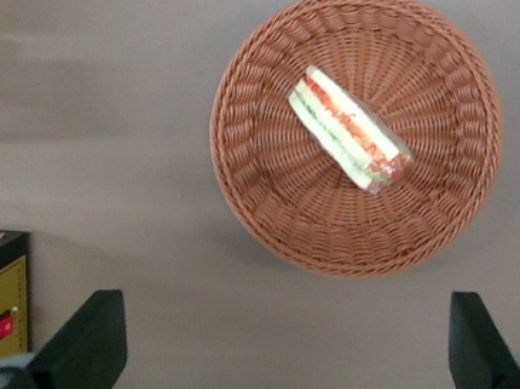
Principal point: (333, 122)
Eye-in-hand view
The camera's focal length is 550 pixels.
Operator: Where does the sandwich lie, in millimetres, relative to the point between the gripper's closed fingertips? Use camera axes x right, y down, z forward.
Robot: 30, -47, 344
